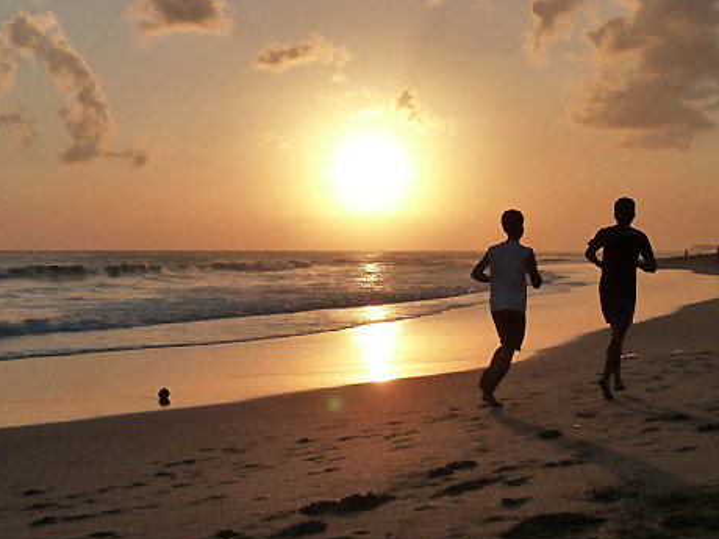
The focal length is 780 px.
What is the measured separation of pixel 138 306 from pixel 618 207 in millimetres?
23192

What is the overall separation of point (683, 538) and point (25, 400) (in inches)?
393

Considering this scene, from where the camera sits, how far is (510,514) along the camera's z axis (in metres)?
4.37

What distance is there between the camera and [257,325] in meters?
23.0

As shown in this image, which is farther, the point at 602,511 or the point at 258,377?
the point at 258,377

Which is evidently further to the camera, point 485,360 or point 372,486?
point 485,360

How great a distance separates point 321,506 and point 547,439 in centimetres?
234

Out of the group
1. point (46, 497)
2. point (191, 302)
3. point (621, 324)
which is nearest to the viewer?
point (46, 497)

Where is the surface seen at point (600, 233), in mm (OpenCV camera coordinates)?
(2566, -379, 8402)

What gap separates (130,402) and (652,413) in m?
7.11

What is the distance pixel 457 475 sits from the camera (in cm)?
546

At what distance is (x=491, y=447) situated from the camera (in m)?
6.35

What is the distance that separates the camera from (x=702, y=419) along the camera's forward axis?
646 centimetres

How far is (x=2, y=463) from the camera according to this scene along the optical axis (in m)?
7.26

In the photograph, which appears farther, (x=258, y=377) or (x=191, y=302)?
(x=191, y=302)

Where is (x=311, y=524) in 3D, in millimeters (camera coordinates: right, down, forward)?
(-280, 1494, 4563)

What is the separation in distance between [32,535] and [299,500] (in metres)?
1.71

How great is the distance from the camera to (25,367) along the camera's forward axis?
48.9 ft

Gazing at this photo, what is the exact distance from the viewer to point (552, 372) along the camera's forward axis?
11594 mm

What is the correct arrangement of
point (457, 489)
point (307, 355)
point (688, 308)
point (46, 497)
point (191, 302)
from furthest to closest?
point (191, 302)
point (688, 308)
point (307, 355)
point (46, 497)
point (457, 489)

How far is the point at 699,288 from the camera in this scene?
111 ft

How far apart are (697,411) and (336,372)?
7.53m

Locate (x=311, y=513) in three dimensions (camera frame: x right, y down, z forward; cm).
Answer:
(-30, 151, 483)
